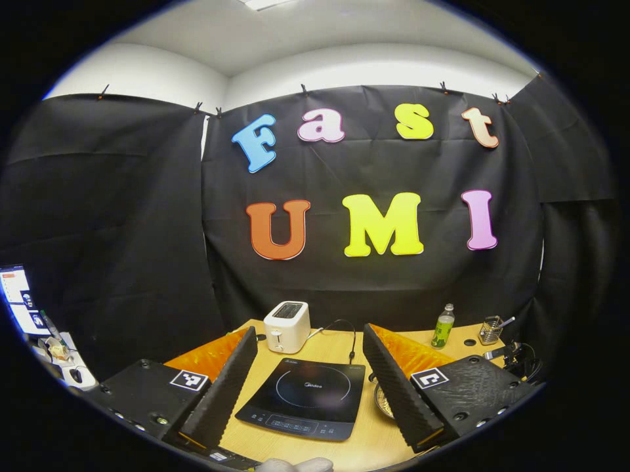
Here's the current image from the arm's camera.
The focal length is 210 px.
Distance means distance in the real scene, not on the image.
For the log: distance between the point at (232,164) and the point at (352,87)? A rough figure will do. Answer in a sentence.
The point at (232,164) and the point at (352,87) sit about 75 cm from each other.
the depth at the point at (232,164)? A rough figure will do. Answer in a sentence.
In camera coordinates, the point at (232,164) has a depth of 93 cm.
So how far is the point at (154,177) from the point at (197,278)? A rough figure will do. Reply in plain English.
Straight-line distance, the point at (154,177) to the point at (197,278): 58 cm.
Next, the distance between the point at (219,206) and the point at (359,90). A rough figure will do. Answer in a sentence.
Measured point to point, the point at (219,206) and the point at (359,90) are 96 cm apart.
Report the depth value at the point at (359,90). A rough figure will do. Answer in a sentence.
The range from the camera to the point at (359,90) is 77 cm.
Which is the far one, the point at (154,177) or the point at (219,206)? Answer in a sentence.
When the point at (154,177) and the point at (219,206) are compared by camera distance, the farther is the point at (219,206).
